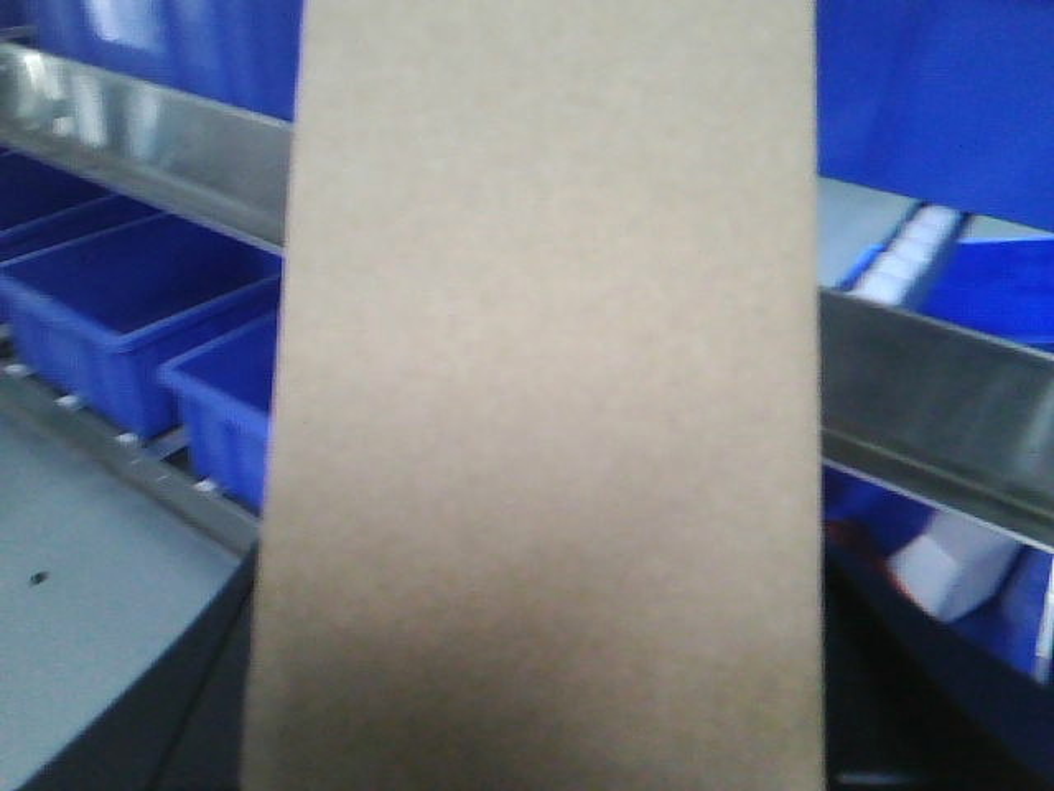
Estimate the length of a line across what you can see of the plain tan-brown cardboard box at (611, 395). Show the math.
Real size ~ 5.5 cm
Opposite edges: (275, 395), (817, 395)
Size in the image = 817 - 275 = 542 px
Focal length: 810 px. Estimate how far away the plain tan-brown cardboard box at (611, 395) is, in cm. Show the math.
Depth = focal length * real size / size in the image = 810 * 5.5 / 542 = 8.2 cm
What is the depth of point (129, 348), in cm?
91.9
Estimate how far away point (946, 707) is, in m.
0.07
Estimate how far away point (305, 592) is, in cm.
8.0
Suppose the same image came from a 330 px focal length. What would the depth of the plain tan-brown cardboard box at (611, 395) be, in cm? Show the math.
Depth = focal length * real size / size in the image = 330 * 5.5 / 542 = 3.3 cm
